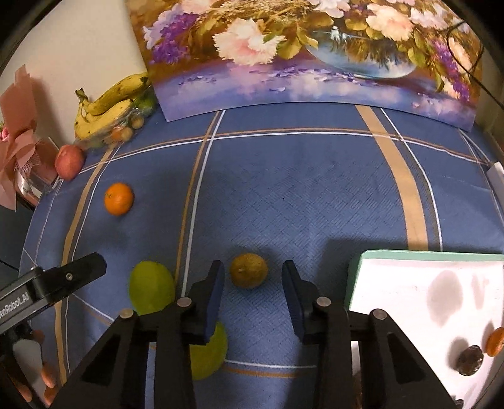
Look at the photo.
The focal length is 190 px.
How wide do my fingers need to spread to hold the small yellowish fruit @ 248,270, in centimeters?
2.7 cm
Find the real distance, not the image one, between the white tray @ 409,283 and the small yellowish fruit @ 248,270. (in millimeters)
132 mm
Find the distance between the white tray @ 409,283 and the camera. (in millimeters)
110 mm
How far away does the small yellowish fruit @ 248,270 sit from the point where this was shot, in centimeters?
12.6 cm
